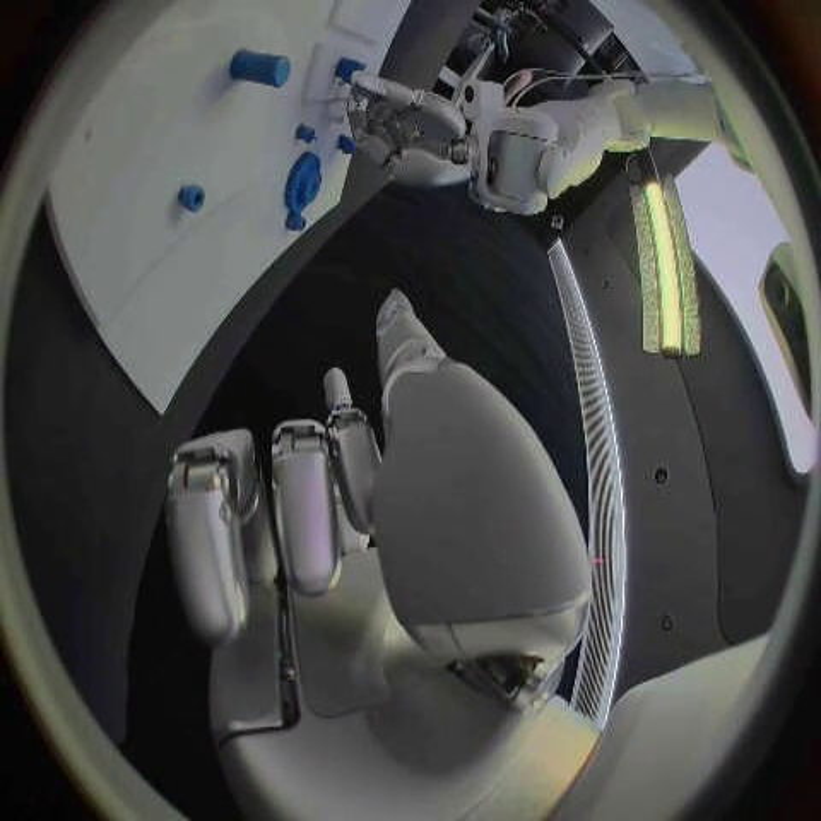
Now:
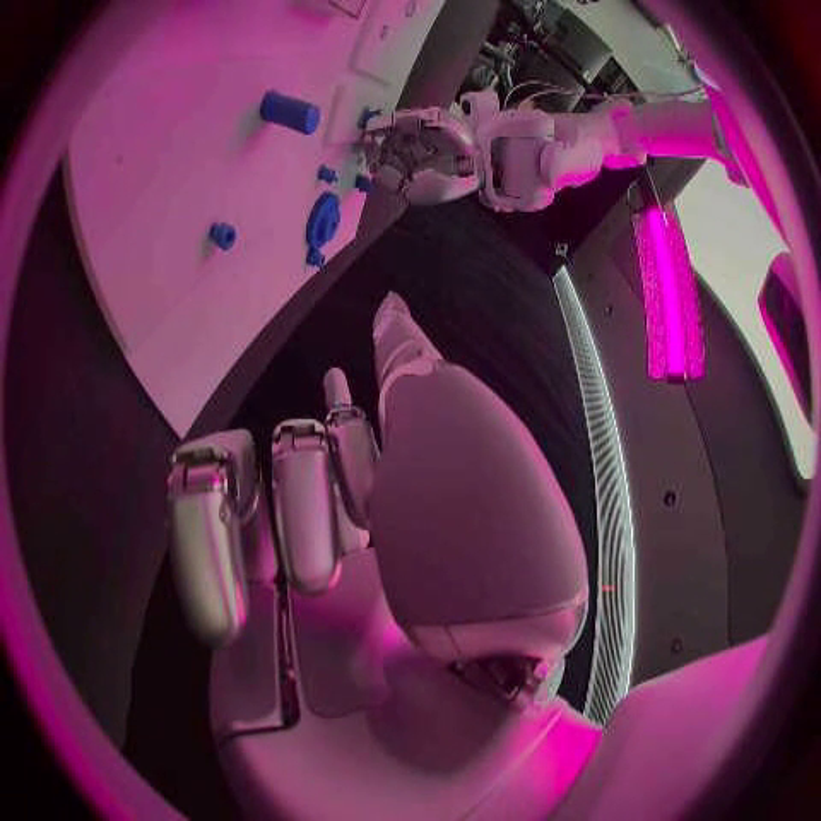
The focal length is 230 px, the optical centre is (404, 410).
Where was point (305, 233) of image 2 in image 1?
[283, 195]
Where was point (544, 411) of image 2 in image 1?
[537, 383]
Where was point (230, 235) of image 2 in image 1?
[198, 196]
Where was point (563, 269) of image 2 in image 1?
[559, 242]
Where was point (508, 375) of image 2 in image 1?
[501, 346]
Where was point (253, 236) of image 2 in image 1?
[225, 198]
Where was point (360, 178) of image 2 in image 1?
[342, 138]
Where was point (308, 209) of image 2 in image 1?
[286, 170]
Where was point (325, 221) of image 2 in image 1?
[306, 183]
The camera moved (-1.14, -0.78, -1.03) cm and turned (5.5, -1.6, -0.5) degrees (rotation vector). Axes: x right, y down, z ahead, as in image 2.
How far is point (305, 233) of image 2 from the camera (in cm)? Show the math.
Match in image 1: (283, 195)
Lens distortion: too large to triangulate
Depth ≈ 22.9 cm
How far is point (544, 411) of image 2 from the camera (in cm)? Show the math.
Match in image 1: (537, 383)
Lens distortion: too large to triangulate
Depth ≈ 114.1 cm
